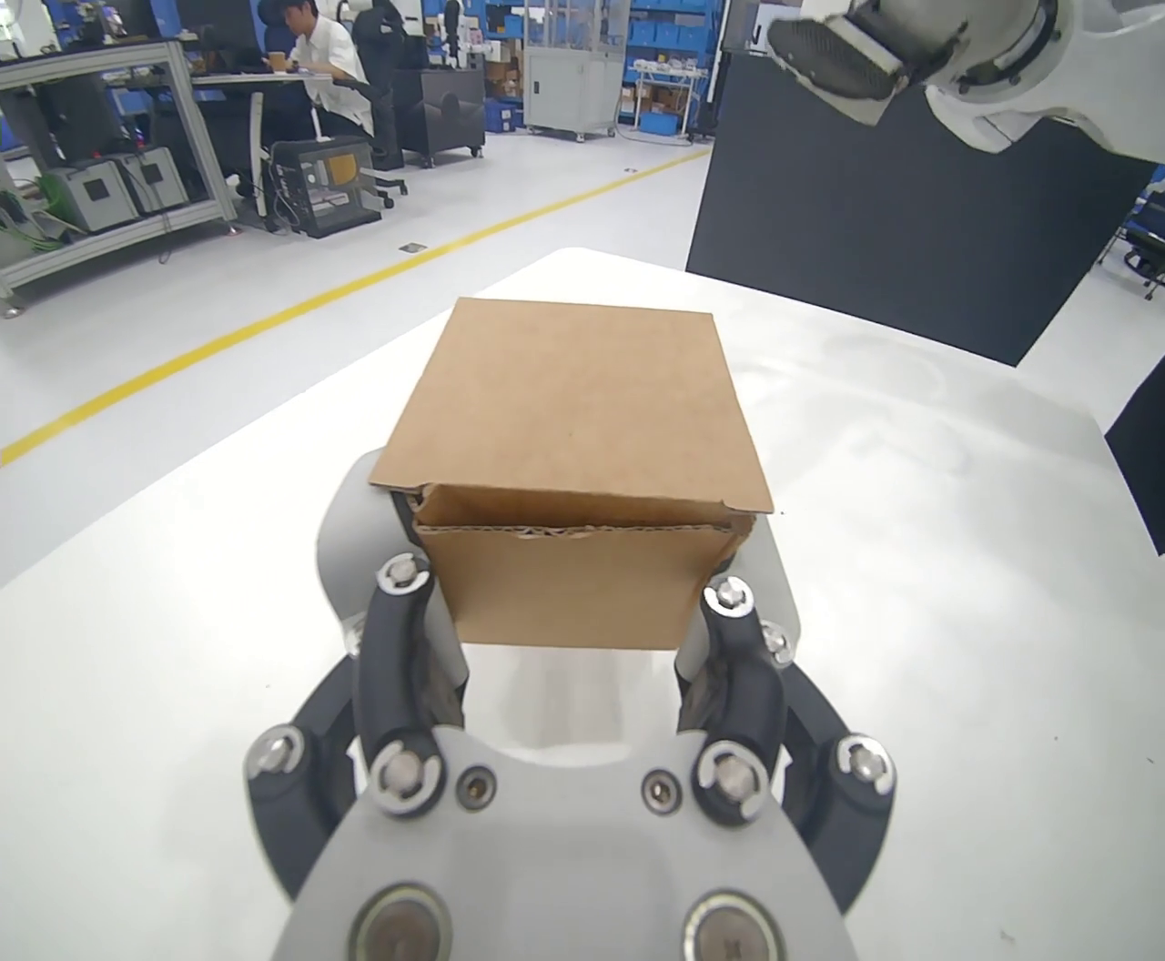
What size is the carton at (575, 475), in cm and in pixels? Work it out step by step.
Physical size: about 8.5 cm
Endpoints: (373, 466), (766, 485)
Size in the image = sqrt((766 - 373)^2 + (485 - 466)^2) = 393 px
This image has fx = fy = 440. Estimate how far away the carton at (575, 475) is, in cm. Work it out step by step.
Depth = focal length * physical size / size in the image = 440 * 8.5 / 393 = 9.5 cm
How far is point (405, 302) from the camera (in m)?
1.855
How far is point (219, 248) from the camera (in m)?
2.181
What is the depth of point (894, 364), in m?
0.399
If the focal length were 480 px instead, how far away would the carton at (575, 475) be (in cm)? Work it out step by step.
Depth = focal length * physical size / size in the image = 480 * 8.5 / 393 = 10.4 cm
